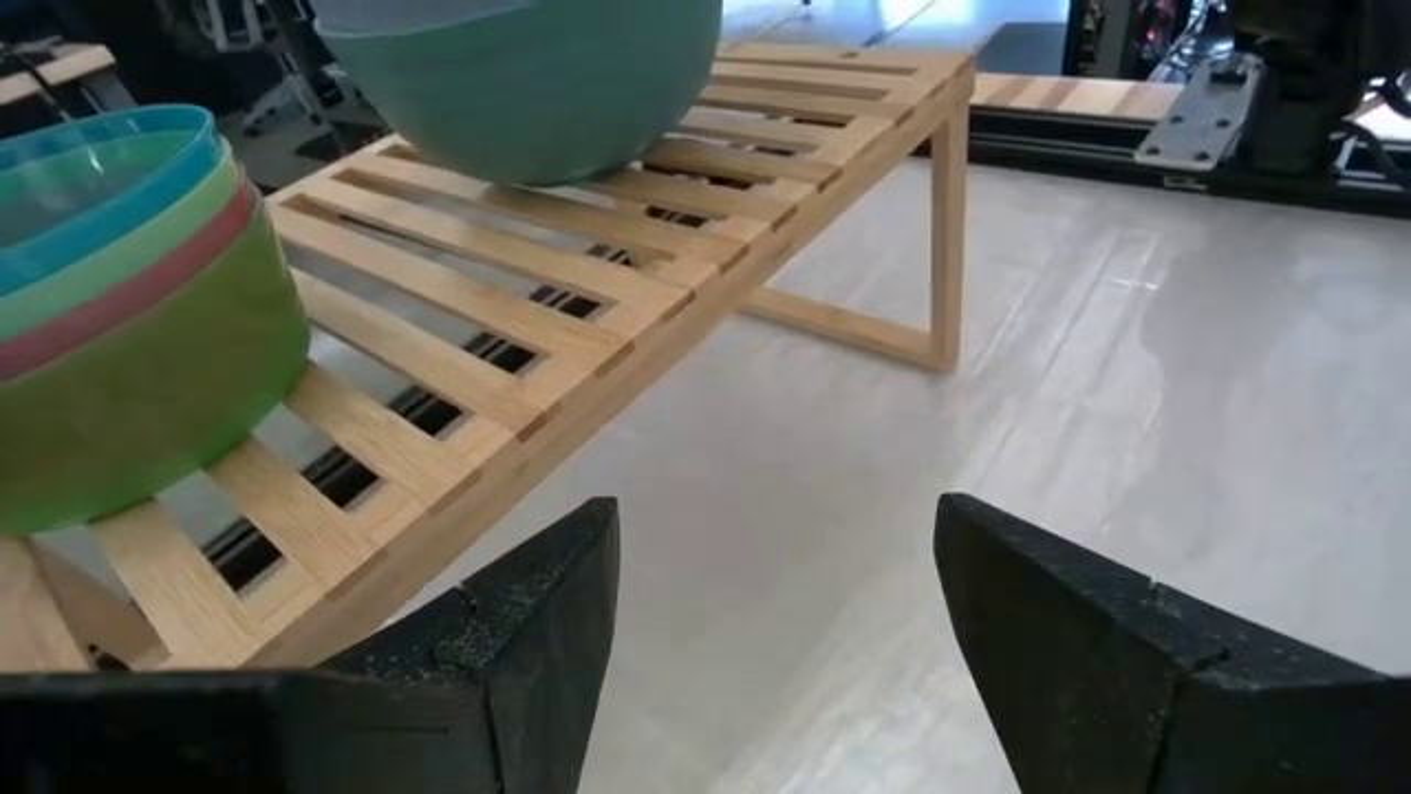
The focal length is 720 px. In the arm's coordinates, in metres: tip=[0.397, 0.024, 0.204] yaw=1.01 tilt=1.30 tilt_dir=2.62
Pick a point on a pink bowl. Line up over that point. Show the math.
Pink bowl: at (51, 340)
Going straight down, the gripper lands: below the image
Offset right in the image ~ -0.151 m
Offset up in the image ~ 0.054 m
Image right, in the arm's axes = (cos(yaw), sin(yaw)) = (cos(1.01), sin(1.01)) = (0.532, 0.847)
Image up, in the arm's axes = (-sin(yaw), cos(yaw)) = (-0.847, 0.532)
Move = offset right * image right + offset up * image up = -0.151 * (0.532, 0.847) + 0.054 * (-0.847, 0.532) = (-0.126, -0.099) m
Target = tip + move = (0.397, 0.024) + (-0.126, -0.099) = (0.271, -0.075) m
Distance to move = sqrt((-0.126)**2 + (-0.099)**2) = 0.160 m
Lined up before moving (within 0.02 m)? 0.160 >= 0.02, so no
